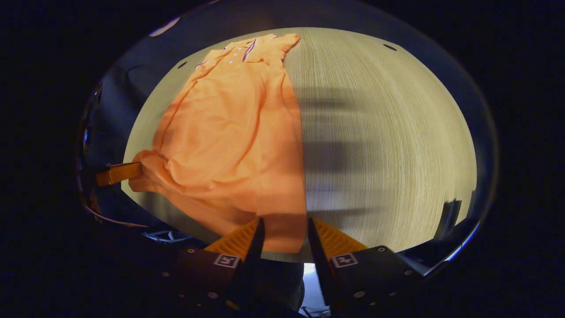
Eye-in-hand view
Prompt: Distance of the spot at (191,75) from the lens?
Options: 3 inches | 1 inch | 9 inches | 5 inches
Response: 9 inches

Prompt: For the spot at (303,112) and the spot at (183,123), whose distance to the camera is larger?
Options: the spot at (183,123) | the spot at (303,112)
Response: the spot at (183,123)

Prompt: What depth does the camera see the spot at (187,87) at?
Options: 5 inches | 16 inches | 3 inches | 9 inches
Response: 9 inches

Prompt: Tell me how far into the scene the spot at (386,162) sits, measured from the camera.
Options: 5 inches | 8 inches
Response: 5 inches

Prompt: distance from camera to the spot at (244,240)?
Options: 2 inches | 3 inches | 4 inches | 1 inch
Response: 4 inches

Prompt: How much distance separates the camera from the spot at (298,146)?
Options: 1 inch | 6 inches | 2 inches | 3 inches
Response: 6 inches

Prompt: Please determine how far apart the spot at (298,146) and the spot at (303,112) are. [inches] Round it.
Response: 2 inches

